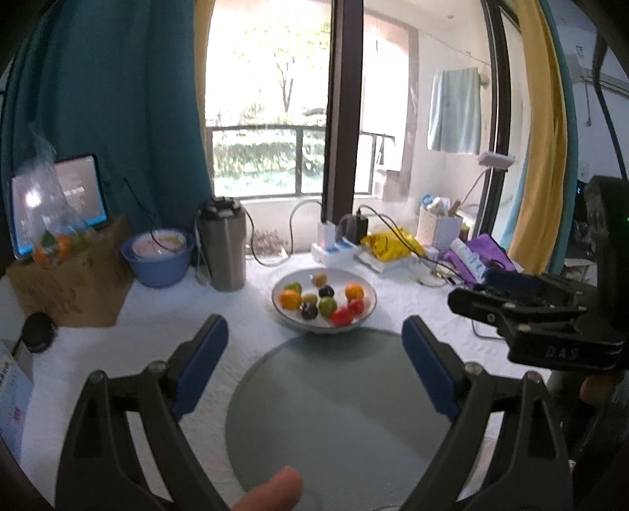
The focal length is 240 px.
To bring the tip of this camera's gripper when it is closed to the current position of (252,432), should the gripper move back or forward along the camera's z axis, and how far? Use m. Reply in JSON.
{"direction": "forward", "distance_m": 0.074}

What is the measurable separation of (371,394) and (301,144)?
192.8cm

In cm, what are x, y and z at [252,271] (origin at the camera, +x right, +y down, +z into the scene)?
(-13.1, 3.9, 52.0)

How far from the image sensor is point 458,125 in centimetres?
134.3

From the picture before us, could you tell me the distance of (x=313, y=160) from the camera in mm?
1954

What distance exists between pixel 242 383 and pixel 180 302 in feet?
0.719

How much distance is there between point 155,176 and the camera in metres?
0.427

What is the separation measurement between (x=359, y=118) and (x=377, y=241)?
1.071 feet

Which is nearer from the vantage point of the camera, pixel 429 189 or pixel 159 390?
pixel 159 390

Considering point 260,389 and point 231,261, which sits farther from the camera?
point 231,261

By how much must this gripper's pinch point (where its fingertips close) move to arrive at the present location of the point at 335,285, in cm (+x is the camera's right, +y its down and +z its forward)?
(4.5, 2.8, 33.9)

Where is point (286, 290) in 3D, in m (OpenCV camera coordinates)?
(-0.046, 0.066, 0.428)

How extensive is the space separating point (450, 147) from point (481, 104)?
0.454 metres

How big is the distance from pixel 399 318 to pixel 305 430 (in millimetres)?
255

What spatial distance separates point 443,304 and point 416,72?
7.460ft

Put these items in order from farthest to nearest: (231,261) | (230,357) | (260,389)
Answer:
(231,261) > (230,357) > (260,389)

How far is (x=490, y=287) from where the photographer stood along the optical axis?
18.4cm

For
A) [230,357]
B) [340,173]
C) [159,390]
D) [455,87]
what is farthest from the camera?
[455,87]

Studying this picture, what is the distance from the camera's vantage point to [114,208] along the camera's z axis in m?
0.423

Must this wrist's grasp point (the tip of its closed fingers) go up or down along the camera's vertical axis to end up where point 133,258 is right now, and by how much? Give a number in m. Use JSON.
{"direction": "up", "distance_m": 0.027}

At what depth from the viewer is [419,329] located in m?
0.098

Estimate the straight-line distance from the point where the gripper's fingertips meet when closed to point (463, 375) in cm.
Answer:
8.5

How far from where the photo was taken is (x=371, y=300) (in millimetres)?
401

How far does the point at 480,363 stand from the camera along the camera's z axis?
0.925ft

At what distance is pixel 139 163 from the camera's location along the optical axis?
0.414 m

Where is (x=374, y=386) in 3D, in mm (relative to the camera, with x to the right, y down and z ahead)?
(80, 171, 269)
